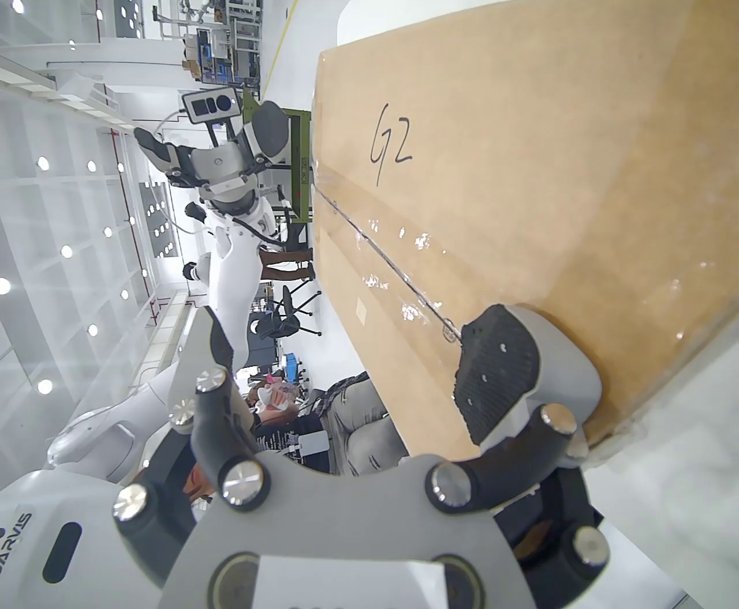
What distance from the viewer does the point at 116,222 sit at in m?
6.295

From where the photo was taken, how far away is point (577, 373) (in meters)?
0.065

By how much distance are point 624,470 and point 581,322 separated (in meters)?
0.240

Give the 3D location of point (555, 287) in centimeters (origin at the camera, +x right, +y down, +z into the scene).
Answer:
(5.9, -0.2, 8.0)

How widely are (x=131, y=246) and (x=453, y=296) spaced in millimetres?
8549

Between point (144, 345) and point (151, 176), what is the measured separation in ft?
13.410

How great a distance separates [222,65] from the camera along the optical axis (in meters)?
5.142

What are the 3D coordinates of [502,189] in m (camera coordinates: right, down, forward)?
(0.049, -0.036, 0.093)

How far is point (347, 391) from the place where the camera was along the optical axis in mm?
1096

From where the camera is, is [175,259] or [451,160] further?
[175,259]

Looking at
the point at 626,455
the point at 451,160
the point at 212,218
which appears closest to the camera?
the point at 451,160

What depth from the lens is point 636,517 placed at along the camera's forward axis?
19.1cm

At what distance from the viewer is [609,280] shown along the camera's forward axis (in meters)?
0.066

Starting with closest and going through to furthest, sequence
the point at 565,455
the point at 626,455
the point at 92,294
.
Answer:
the point at 565,455, the point at 626,455, the point at 92,294

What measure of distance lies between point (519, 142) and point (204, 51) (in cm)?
736.1

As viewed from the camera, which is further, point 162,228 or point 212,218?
point 162,228

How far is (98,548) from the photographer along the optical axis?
28.9cm

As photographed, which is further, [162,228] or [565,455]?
[162,228]

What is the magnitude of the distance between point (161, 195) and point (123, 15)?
3489 mm

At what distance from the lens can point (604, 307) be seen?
6.8cm

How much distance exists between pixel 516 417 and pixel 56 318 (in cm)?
747.3

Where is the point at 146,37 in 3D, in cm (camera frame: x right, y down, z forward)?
(-417.2, -507.4, 485.3)

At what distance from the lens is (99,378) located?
5486 millimetres
